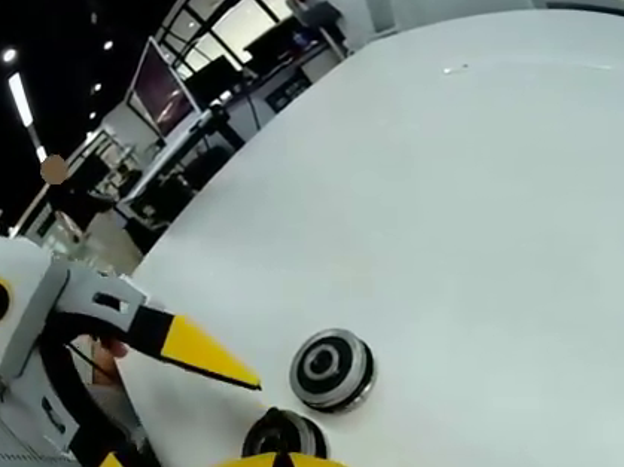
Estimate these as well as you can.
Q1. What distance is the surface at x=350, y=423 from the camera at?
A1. Roughly 13.1 centimeters.

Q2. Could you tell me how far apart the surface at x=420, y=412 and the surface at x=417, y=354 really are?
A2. The distance is about 3.0 centimeters.

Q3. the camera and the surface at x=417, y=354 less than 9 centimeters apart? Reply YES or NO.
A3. NO.

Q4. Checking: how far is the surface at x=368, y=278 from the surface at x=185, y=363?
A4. 12.2 centimeters or so.

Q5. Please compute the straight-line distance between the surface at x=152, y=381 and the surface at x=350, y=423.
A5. Around 21.0 centimeters.

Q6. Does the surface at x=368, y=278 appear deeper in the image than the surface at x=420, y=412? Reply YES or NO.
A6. YES.

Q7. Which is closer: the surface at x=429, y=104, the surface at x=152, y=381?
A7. It's the surface at x=152, y=381.

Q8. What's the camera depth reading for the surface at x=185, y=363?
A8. Its depth is about 12.0 centimeters.

